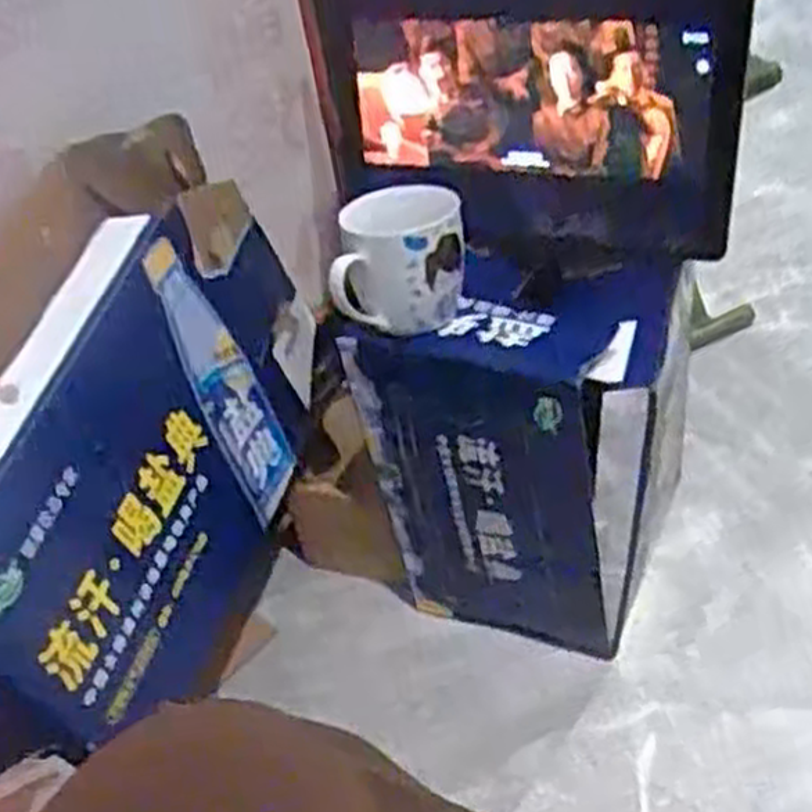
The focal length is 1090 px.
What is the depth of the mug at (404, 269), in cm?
78.9
